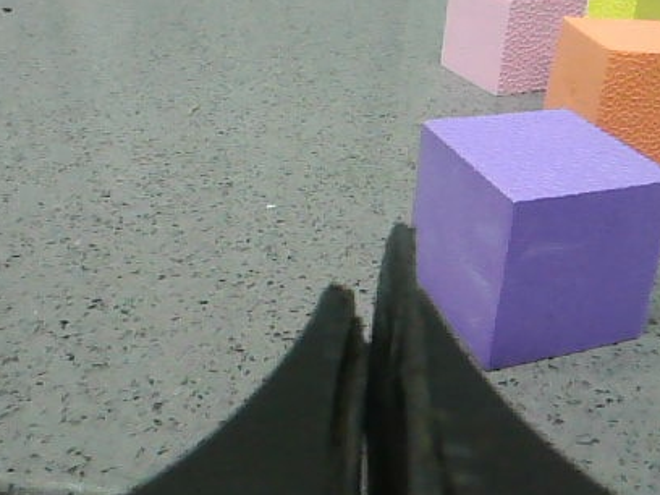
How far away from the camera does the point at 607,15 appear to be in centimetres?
57.9

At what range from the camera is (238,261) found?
294 millimetres

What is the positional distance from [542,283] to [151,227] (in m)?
0.15

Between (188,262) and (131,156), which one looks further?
(131,156)

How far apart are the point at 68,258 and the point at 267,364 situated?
9.2 cm

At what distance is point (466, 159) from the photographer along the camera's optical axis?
240mm

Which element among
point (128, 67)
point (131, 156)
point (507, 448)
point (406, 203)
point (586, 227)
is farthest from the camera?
point (128, 67)

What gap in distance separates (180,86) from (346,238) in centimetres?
18.6

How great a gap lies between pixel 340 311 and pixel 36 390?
0.15m

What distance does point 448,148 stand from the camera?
249 millimetres

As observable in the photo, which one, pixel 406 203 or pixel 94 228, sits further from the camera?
pixel 406 203

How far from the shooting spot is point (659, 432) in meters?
0.23

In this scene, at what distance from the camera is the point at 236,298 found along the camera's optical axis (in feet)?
0.90

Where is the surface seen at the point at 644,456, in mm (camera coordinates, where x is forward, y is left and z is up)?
(219, -86, -57)

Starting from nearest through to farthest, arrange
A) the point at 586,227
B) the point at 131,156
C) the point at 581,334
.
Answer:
the point at 586,227 < the point at 581,334 < the point at 131,156

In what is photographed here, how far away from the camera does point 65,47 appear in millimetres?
496

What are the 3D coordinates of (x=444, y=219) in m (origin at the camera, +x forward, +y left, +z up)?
(0.259, -0.037, 0.009)

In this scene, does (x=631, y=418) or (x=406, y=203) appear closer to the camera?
(x=631, y=418)

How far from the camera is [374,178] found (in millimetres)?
360

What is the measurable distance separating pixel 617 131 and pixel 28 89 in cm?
30.6

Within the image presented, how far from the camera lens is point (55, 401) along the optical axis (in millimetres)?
229

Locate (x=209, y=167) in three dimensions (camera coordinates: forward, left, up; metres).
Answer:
(0.360, 0.054, 0.036)

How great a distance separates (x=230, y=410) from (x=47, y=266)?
0.326ft
